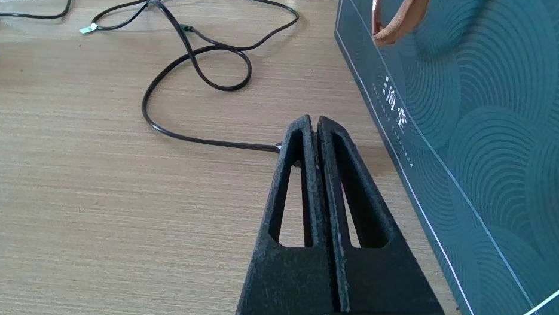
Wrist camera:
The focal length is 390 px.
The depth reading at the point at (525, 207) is 16 cm.
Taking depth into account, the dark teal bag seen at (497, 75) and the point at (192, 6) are 38 cm apart.
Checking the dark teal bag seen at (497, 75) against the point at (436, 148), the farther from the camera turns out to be the point at (436, 148).
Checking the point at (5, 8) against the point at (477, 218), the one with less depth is the point at (477, 218).
